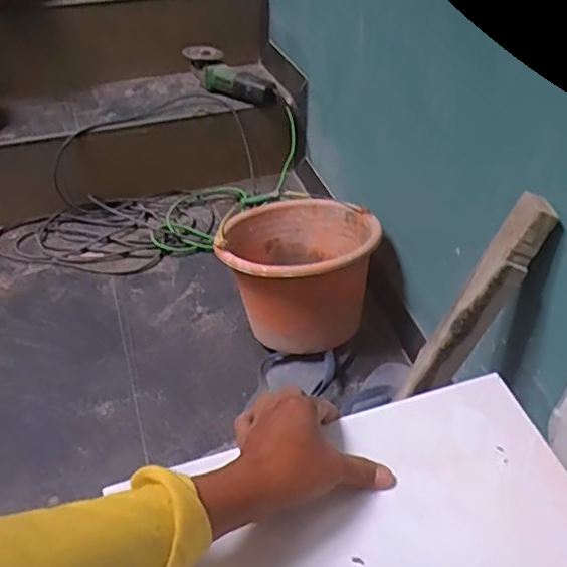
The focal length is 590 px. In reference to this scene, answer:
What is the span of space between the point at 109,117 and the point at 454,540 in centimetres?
116.6

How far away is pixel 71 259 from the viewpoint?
1265mm

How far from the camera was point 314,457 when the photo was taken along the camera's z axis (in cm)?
45.6

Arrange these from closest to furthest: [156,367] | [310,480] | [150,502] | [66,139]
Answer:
[150,502], [310,480], [156,367], [66,139]

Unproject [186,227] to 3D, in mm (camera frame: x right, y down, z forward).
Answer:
(-221, -127, 1352)

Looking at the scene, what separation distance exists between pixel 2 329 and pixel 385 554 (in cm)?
87.9

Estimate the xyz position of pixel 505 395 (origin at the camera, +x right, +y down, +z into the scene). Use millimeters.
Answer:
(213, 108, 571)

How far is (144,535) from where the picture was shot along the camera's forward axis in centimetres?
37.2

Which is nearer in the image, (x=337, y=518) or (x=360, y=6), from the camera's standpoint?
(x=337, y=518)

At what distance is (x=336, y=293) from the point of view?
3.067ft

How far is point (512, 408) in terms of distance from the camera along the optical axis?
56.0 cm

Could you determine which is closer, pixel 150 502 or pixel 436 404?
pixel 150 502

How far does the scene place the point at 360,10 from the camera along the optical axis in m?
1.011

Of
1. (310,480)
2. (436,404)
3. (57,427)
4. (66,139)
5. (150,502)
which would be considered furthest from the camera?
(66,139)

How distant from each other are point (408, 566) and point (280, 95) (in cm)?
114.6

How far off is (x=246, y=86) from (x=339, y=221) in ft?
1.599

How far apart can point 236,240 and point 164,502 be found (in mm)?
740

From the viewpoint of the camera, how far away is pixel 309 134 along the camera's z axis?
1.391 meters

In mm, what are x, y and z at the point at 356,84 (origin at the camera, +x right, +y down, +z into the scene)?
(135, -366, 1097)

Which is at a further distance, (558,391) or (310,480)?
(558,391)

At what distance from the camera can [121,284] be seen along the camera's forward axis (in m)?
1.201

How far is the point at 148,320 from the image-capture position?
112.7 cm

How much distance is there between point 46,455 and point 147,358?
0.756ft
